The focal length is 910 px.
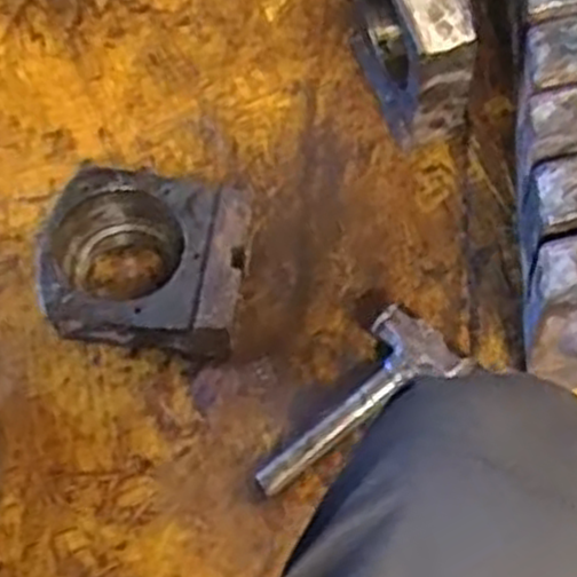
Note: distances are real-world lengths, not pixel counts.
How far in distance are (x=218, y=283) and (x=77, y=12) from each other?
1.256 feet

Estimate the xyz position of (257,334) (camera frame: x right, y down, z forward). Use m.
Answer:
(-0.029, 0.046, 0.911)

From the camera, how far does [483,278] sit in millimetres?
911

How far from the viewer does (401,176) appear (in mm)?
971

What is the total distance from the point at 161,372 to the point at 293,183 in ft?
0.806

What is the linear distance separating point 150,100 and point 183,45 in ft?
0.237

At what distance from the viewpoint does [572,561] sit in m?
0.321

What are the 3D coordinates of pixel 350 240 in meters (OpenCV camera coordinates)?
(0.066, -0.049, 0.944)

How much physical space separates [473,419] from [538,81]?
21.37 inches

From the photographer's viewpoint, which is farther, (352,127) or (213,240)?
(352,127)

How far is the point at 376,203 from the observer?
96.0cm

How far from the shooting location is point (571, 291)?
0.710 metres

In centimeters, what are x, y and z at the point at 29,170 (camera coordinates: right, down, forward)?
(-26.2, -12.1, 97.1)

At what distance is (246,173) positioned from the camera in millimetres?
989

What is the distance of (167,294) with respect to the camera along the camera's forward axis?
2.800 feet

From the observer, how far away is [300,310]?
36.01 inches

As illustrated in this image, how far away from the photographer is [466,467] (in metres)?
0.332

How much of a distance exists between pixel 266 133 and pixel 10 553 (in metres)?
0.490

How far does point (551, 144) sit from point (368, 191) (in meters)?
0.245
